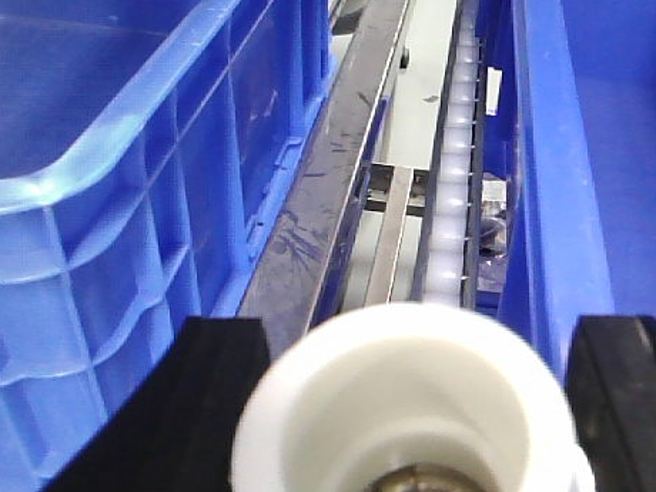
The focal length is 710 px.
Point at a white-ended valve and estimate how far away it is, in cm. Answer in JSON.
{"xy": [410, 422], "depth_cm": 10.4}
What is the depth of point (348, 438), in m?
0.101
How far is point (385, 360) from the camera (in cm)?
9.9
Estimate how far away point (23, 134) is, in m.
0.493
